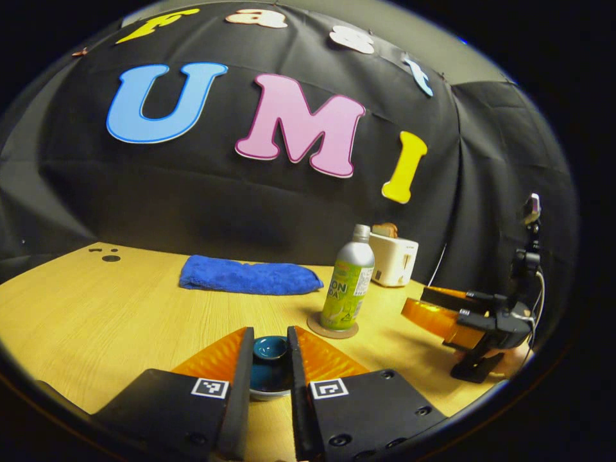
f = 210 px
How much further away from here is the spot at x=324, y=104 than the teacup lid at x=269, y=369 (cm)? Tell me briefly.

Approximately 44.3 centimeters.

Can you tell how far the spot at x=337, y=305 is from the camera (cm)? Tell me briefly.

Estimated at 29.0 centimeters.

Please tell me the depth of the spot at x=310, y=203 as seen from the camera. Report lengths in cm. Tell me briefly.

Depth: 61.4 centimeters.

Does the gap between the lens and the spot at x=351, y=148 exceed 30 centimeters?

Yes

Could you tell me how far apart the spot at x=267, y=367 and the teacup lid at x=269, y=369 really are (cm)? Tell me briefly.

Best guess: 0.2 centimeters.

